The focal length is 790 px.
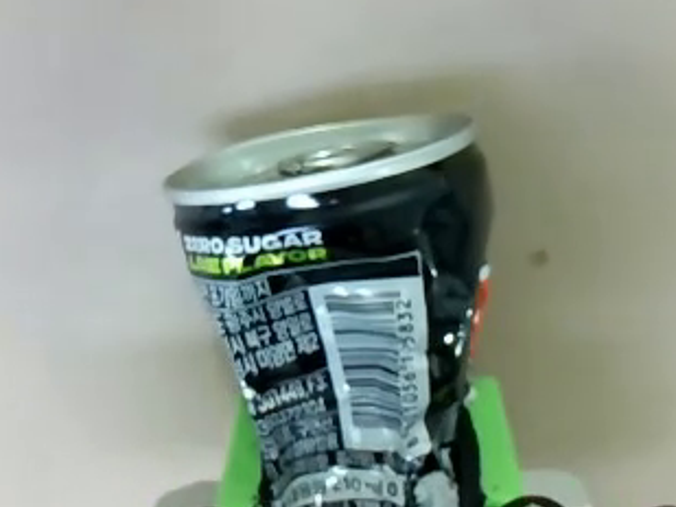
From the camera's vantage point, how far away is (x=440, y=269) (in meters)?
0.114

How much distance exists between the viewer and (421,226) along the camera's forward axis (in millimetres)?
109

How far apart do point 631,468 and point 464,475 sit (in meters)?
0.063

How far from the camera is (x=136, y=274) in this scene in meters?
0.158

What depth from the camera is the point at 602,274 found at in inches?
6.06

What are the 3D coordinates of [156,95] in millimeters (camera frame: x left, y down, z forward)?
(34, -30, 147)

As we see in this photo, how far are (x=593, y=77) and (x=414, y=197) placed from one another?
2.27 inches

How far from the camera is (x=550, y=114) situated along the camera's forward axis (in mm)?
145

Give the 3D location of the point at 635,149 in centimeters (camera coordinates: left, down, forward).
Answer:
(-5.7, -2.0, 14.7)

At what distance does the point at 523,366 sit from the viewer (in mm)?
160

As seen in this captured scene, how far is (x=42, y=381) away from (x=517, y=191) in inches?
4.25

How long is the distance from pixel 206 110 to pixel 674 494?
5.25 inches

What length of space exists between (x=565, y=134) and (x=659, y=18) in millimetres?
29

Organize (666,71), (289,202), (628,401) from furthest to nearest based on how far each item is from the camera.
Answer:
(628,401), (666,71), (289,202)

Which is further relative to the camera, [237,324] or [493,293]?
[493,293]

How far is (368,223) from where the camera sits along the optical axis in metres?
0.107

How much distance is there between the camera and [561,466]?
6.58 inches

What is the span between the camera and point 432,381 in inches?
4.65

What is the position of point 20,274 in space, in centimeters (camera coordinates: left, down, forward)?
(6.6, 0.5, 15.9)

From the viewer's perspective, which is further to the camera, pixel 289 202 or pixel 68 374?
pixel 68 374

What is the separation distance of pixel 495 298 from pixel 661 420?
0.049 metres

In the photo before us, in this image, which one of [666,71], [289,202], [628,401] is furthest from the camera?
[628,401]

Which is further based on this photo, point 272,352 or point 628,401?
point 628,401
